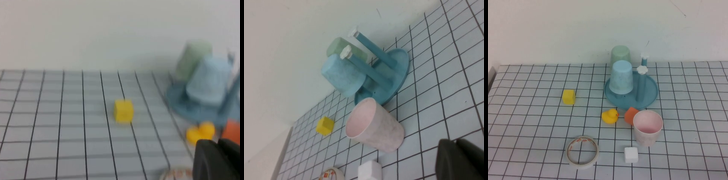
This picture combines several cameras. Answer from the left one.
### What's the distance from my viewpoint to the yellow cube seen at (x=124, y=110)?
52.7 cm

### Could you work out the distance between the stand seen at (x=180, y=104) and point (x=225, y=133)?
13.8 cm

### Please tell me the depth of point (x=225, y=133) as seen from the camera.
52.3 cm

### Am I right that point (x=168, y=66) is closer to the camera than point (x=80, y=144), or not?
no

### If I'm looking through this camera, how far away is the stand seen at (x=180, y=104)?
63.4 cm

